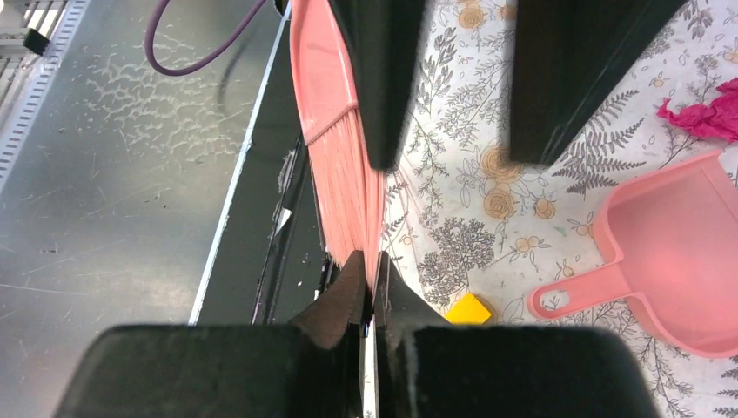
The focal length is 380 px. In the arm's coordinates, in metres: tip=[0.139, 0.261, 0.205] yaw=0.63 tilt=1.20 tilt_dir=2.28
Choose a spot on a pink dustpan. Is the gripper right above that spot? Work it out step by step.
Pink dustpan: pixel (667, 217)
Spot straight below the gripper: (370, 259)
Error right in the picture ≈ 0.210 m
Error up in the picture ≈ 0.066 m
Picture right, in the arm's axes = (cos(yaw), sin(yaw)) = (cos(0.63), sin(0.63)) = (0.808, 0.589)
Picture up, in the arm's axes = (-sin(yaw), cos(yaw)) = (-0.589, 0.808)
Move = error right × picture right + error up × picture up = 0.210 × (0.808, 0.589) + 0.066 × (-0.589, 0.808) = (0.131, 0.177) m
Target = tip + move = (0.139, 0.261) + (0.131, 0.177) = (0.270, 0.438) m
Distance to move = √(0.131² + 0.177²) = 0.220 m
Lined up (within 0.02 m)? 0.220 ≥ 0.02, so no
